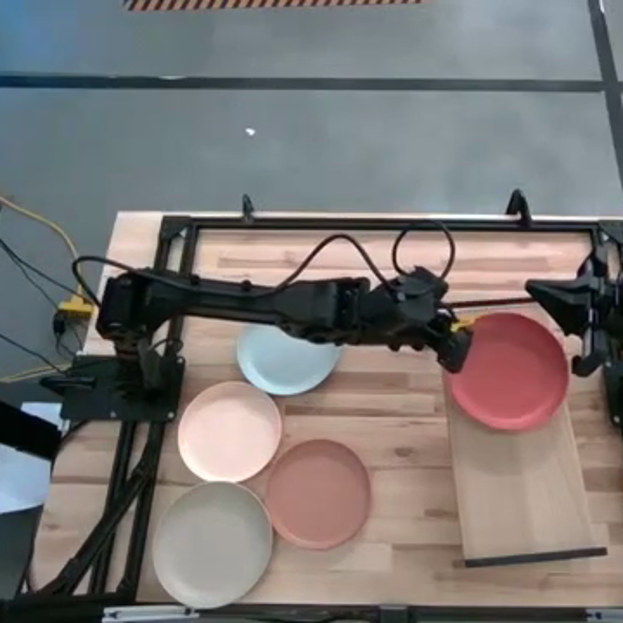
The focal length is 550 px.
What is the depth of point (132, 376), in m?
0.888
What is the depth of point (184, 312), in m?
0.673
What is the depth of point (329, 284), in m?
0.702
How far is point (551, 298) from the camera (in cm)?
67.1
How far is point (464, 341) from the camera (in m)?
0.725
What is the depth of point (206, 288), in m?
0.670
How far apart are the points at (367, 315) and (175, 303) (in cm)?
23.1
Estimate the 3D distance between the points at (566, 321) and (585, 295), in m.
0.042
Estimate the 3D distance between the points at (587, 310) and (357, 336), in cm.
27.6
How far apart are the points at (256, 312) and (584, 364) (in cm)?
38.8
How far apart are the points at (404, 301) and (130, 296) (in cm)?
34.5
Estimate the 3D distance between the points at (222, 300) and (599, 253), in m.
0.475
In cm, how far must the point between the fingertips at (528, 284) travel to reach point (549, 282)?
2.5
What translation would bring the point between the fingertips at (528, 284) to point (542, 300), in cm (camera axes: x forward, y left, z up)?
-0.2, -1.7, -1.9
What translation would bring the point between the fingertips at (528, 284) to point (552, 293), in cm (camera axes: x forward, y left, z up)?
-1.4, -2.6, -1.1
